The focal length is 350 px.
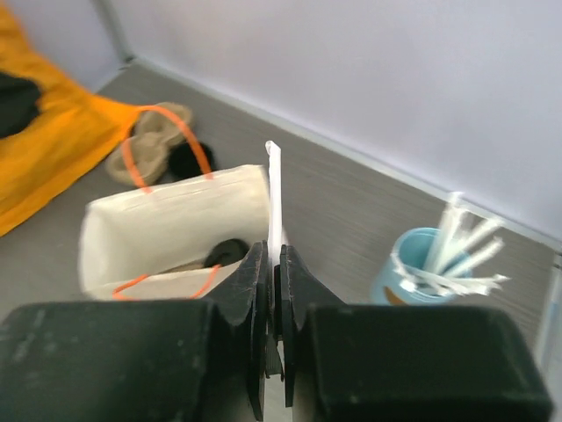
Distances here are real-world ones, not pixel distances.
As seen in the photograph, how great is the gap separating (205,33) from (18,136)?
1.436 ft

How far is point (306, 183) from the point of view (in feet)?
2.413

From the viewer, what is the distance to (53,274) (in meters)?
0.640

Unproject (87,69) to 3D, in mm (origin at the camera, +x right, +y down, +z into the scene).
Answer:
(-522, -378, 911)

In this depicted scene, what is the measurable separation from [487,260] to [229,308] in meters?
0.693

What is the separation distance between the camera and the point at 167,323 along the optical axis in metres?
0.035

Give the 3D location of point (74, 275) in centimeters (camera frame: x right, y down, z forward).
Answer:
(-39.0, 12.2, 63.8)

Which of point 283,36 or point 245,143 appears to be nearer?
point 283,36

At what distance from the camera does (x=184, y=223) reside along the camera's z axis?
489 millimetres

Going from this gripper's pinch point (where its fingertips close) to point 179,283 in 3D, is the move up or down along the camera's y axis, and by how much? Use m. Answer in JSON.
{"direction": "down", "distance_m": 0.061}

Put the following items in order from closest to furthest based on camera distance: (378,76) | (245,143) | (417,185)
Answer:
(378,76)
(417,185)
(245,143)

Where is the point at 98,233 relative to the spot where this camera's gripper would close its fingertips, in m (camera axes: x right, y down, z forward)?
(-0.213, 0.009, 0.253)

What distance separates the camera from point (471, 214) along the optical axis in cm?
69.4

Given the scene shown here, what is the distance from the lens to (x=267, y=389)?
53.7 cm

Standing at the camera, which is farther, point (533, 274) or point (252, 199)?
point (533, 274)

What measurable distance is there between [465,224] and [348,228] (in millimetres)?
236

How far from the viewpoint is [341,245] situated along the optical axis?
66.1cm

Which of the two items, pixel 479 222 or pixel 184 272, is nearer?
pixel 184 272

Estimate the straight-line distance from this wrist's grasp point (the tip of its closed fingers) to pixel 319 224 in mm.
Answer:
541

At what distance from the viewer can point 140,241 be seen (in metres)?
0.492

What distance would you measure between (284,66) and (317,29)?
0.405 feet

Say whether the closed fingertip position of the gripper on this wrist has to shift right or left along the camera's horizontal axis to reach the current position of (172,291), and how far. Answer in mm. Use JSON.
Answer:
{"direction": "left", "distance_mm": 119}

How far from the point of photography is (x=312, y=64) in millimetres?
680

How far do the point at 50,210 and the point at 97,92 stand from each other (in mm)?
358

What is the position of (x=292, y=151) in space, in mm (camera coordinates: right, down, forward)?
(24, -133, 780)

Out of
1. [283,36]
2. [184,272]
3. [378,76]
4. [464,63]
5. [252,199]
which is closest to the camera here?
[184,272]

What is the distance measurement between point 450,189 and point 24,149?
0.862 m
